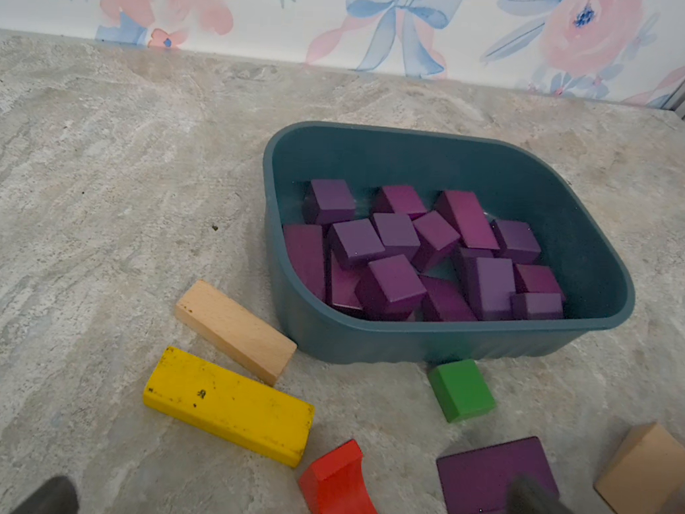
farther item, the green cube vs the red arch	The green cube
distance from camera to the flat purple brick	0.239 metres
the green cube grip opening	0.032 metres
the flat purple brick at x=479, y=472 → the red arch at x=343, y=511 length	0.078 metres
